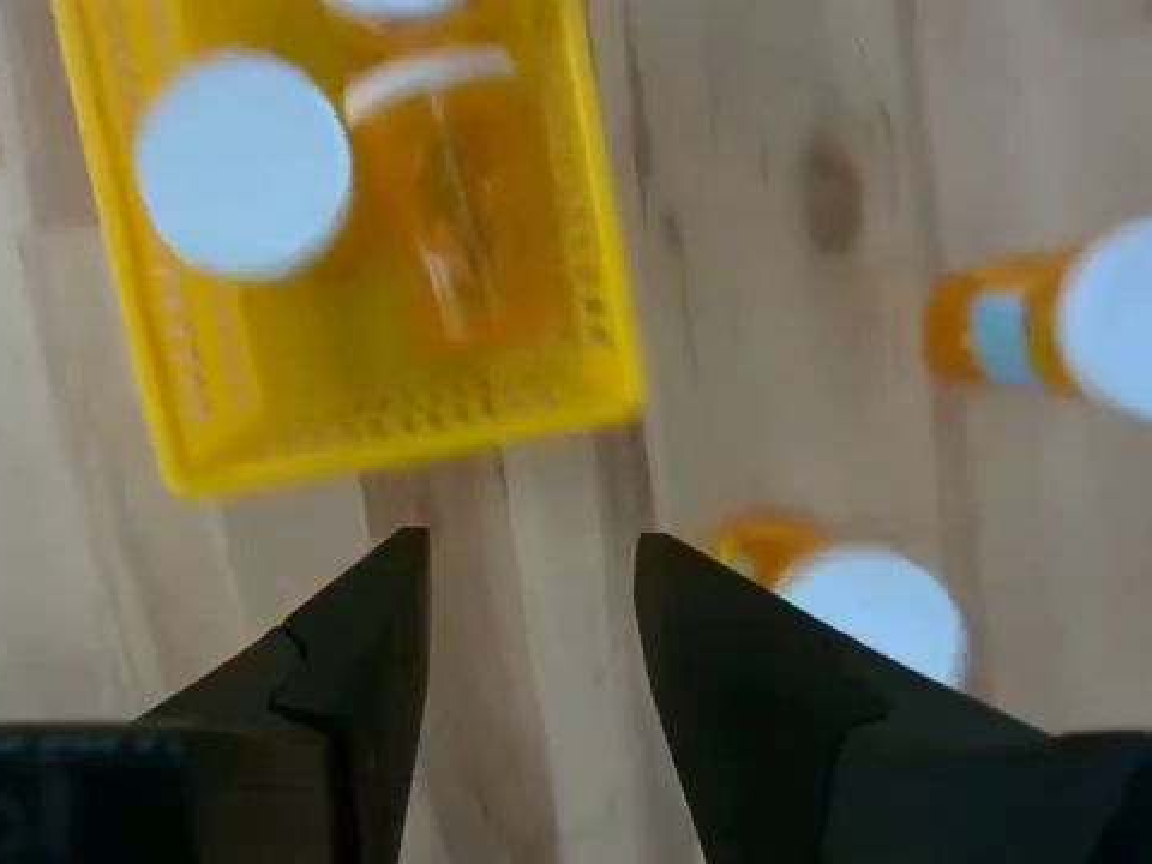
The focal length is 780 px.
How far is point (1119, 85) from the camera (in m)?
0.23
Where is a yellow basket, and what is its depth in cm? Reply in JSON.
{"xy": [294, 394], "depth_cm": 23.1}
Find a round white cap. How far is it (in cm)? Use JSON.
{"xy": [241, 135], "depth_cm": 16.0}
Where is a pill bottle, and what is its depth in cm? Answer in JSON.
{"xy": [855, 584], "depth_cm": 17.5}
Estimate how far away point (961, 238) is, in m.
0.23
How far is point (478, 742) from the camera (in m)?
0.24
